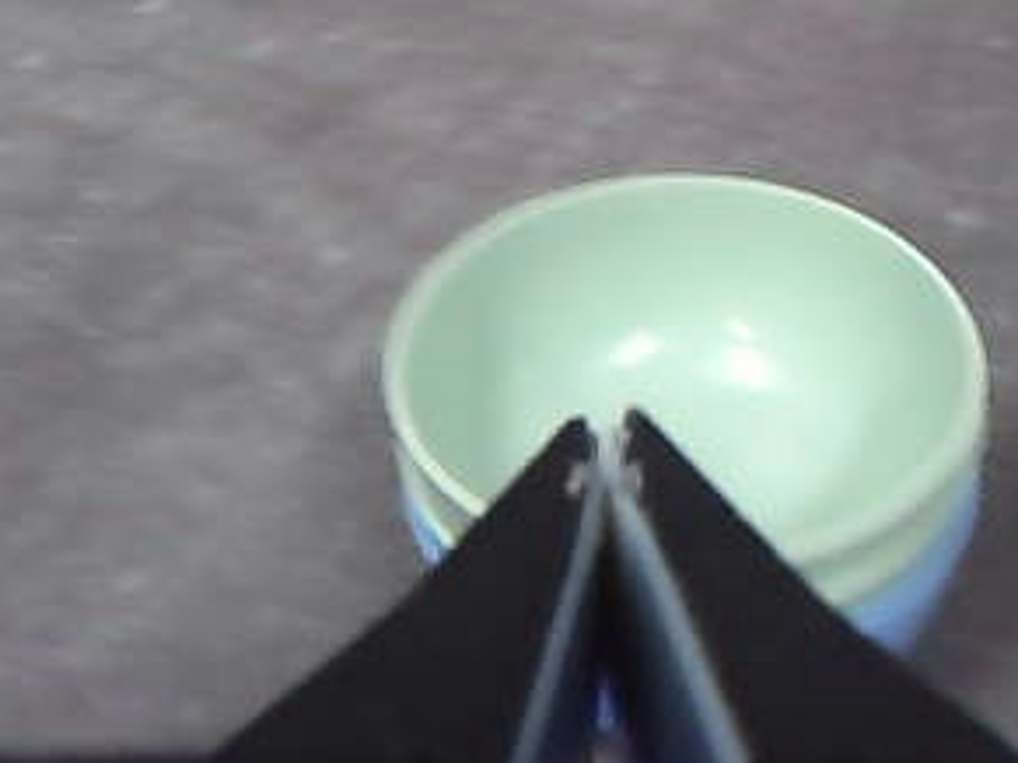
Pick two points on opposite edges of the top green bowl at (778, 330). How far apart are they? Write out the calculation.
Actual size: about 13.4 cm
Opposite edges: (391, 327), (982, 421)
Apparent size = sqrt((982 - 391)^2 + (421 - 327)^2) = 598 px
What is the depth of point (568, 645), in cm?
10.3
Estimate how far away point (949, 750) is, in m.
0.080
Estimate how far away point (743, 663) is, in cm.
8.9
